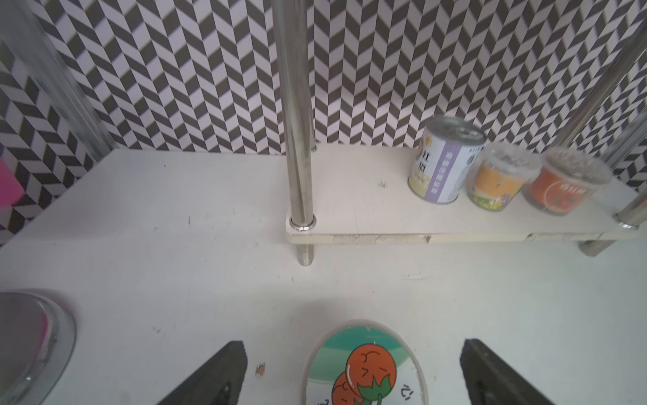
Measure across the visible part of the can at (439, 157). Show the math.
Actual span: about 6.3 cm
Edge pixels: (418, 148), (467, 170)
Apparent span = sqrt((467 - 418)^2 + (170 - 148)^2) = 54 px
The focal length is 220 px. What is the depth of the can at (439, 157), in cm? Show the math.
Distance = focal length * actual span / apparent span = 220 * 6.3 / 54 = 25.7 cm
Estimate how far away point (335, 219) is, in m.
0.267
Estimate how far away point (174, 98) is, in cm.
40.5
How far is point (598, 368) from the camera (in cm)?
24.8
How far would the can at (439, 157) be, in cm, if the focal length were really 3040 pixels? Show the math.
Distance = focal length * actual span / apparent span = 3040 * 6.3 / 54 = 354.7 cm
